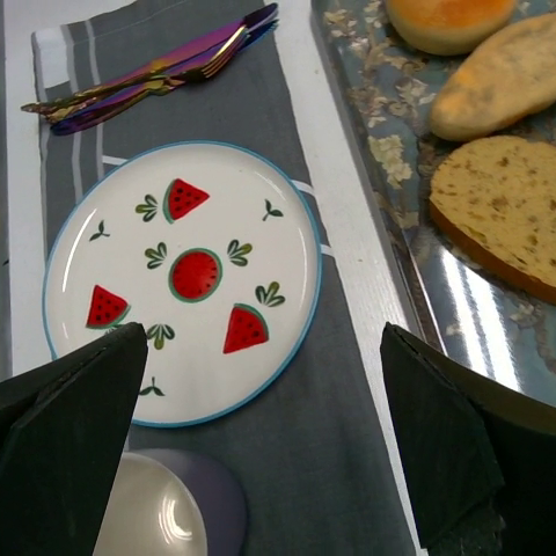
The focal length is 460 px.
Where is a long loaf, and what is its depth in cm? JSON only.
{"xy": [536, 64], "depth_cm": 27.7}
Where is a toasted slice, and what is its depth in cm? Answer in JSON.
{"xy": [531, 209], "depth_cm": 26.9}
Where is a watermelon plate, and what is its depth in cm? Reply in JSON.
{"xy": [119, 249], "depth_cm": 34.4}
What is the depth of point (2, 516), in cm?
7.3
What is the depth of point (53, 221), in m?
0.370
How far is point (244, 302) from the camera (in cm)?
31.1
